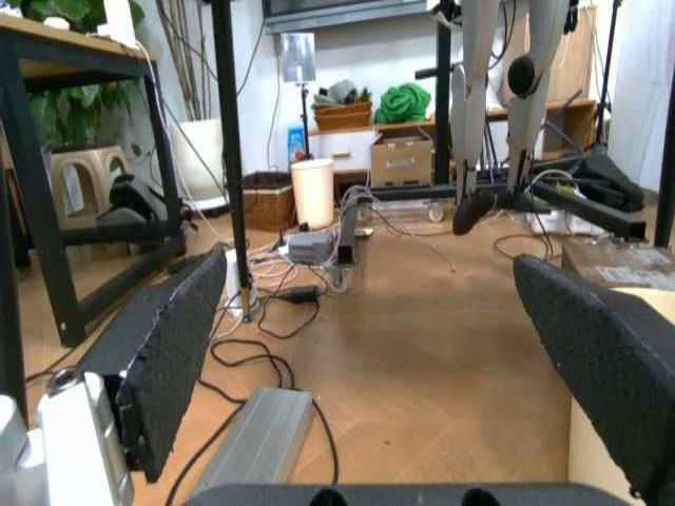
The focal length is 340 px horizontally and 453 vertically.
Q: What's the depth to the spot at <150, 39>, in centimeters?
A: About 258.8 centimeters from the camera.
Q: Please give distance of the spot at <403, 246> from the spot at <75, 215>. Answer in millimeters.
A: 2025 millimeters or so.
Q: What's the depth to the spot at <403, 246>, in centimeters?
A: 159.9 centimeters or so.
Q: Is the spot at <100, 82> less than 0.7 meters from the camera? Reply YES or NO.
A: NO
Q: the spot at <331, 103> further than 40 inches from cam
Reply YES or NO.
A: YES
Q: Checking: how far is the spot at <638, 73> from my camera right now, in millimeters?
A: Roughly 1777 millimeters.
